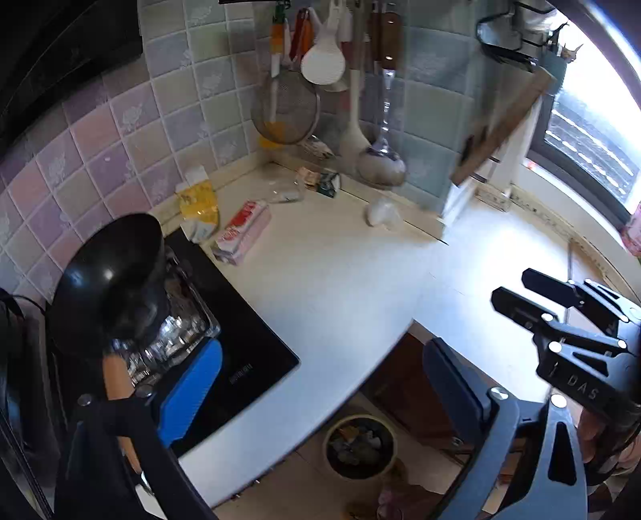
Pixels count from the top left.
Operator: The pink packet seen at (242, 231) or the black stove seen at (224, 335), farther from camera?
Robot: The farther one is the pink packet.
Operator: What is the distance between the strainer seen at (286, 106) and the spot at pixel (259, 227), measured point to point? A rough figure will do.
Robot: About 238 mm apart.
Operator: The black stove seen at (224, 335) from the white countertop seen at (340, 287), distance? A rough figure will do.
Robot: roughly 191 mm
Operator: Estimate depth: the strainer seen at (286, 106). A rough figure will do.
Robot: 371 mm from the camera.
